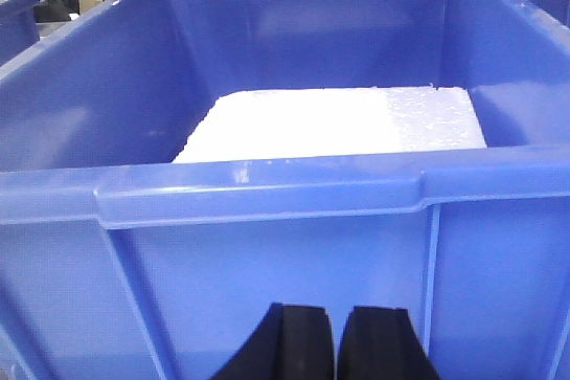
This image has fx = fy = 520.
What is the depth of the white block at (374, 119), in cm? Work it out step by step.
True span ≈ 24.9 cm
Endpoints: (196, 127), (475, 115)
Span in the image = √((475 - 196)² + (127 - 115)²) = 279 px
Depth = focal length · true span / span in the image = 520 · 24.9 / 279 = 46.4 cm
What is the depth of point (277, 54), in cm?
61.5
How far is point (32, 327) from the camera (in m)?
0.254
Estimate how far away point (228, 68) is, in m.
0.617
